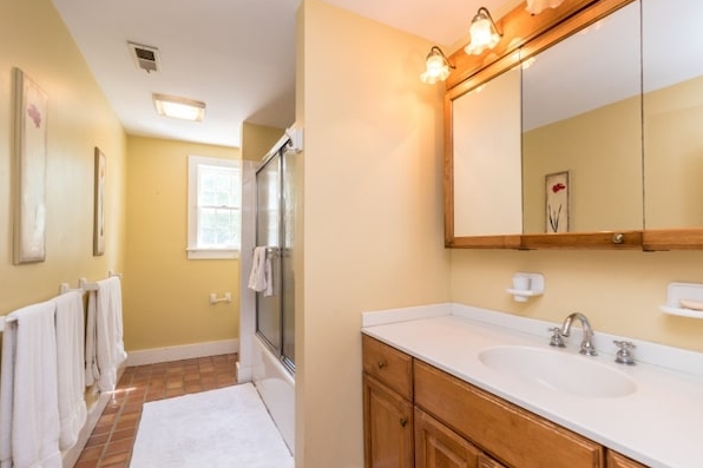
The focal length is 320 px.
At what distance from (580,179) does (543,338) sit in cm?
70

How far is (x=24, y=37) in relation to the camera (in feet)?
4.20

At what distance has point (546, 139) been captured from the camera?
54.6 inches

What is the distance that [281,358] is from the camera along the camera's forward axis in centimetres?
215

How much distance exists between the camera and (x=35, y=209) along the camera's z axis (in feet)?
4.43

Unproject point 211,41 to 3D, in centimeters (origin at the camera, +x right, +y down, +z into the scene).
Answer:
(-81, -111, 184)

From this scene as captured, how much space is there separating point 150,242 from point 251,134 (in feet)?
5.30

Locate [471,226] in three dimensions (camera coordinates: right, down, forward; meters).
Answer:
(0.64, -0.04, 1.69)

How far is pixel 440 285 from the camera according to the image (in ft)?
6.05

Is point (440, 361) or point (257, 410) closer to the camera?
point (440, 361)

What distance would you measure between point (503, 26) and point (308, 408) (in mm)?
2036

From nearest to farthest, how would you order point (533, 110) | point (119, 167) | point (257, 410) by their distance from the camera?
point (533, 110) < point (257, 410) < point (119, 167)

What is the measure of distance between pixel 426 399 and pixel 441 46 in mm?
1901

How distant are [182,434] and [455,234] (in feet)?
7.20

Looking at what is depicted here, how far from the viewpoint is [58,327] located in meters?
1.34

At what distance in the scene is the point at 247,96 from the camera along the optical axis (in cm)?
247

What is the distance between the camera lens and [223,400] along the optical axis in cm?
254

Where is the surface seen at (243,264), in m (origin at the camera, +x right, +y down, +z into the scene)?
(-1.03, 0.30, 3.01)

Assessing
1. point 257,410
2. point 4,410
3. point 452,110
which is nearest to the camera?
point 4,410

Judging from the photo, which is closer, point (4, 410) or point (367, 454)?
point (4, 410)

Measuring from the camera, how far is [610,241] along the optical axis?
1.12 meters

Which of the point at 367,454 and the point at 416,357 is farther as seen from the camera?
the point at 367,454

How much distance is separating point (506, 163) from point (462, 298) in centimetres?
78
